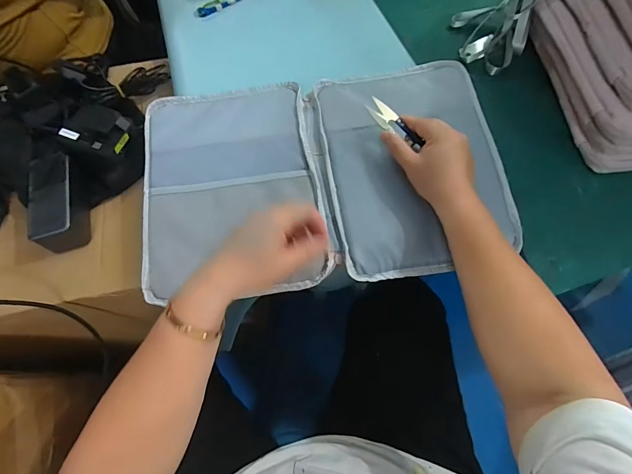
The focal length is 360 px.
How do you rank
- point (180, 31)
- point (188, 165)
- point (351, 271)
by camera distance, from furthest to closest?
point (180, 31)
point (188, 165)
point (351, 271)

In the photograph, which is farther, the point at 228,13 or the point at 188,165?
the point at 228,13

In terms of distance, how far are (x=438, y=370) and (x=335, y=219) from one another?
1.615 ft

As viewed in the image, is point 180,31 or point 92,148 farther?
point 180,31

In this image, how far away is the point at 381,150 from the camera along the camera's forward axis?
46.3cm

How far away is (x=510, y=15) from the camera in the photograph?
508 millimetres

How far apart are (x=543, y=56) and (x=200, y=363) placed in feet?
1.985

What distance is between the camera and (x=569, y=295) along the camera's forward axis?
3.915 ft

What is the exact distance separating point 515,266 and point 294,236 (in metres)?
0.213

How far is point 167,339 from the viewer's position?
309 mm

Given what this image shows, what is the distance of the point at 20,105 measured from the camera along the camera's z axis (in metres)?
0.531

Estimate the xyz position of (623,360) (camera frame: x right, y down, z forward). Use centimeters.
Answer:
(87.3, 35.2, 102.8)

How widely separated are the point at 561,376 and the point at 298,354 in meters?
0.860

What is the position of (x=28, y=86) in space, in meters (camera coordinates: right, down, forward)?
(-0.429, -0.224, 0.529)

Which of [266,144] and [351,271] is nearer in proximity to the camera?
[351,271]

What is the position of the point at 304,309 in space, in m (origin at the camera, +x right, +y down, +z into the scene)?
(-0.037, 0.221, 1.089)

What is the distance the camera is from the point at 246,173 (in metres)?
0.463

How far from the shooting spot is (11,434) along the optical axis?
0.441 metres

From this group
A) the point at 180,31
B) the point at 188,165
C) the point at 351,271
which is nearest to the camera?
the point at 351,271

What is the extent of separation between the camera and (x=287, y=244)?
34.1cm

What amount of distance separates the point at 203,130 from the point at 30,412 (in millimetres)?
446

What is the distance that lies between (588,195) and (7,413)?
795mm

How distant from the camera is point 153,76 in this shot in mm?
571
